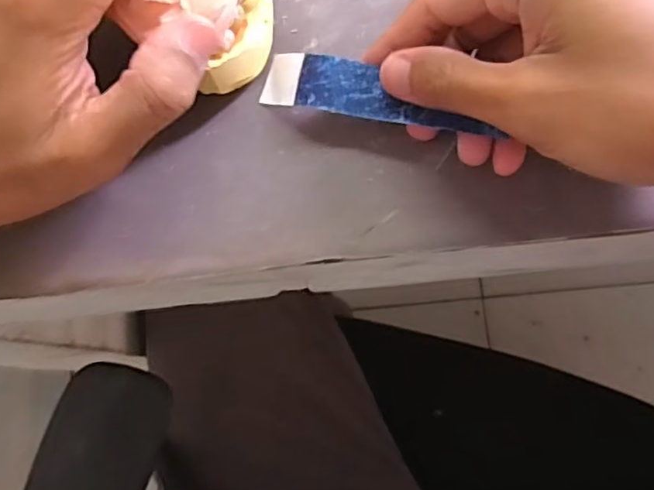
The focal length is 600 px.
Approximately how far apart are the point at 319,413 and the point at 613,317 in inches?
25.42

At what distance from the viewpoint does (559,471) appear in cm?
57.5

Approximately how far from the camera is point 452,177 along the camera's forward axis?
0.22m

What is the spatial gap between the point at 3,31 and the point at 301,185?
0.343ft

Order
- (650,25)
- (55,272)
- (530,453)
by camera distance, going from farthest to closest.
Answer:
(530,453), (55,272), (650,25)

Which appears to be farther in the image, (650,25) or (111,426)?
(111,426)

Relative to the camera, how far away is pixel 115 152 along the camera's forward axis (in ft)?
0.63

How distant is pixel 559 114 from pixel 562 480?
50.4cm

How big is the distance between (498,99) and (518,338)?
879 mm

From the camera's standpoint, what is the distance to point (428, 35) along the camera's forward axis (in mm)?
203

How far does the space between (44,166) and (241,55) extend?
0.08 meters

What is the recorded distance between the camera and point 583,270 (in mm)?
952

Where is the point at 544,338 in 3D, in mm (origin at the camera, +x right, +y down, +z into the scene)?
(359, 152, 985)

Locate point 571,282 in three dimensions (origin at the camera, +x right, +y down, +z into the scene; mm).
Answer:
(401, 61, 964)

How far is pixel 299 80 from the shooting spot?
225mm

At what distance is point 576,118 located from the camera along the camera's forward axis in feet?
0.53

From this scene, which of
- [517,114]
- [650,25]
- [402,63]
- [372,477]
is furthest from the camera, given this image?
[372,477]

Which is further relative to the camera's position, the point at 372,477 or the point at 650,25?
the point at 372,477

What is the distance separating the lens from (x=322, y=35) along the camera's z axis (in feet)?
0.79

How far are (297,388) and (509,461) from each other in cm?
23.0

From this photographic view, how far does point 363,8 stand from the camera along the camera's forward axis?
24.2cm

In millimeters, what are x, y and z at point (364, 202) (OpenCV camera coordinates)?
(15, -16, 225)

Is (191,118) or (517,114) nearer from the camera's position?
(517,114)
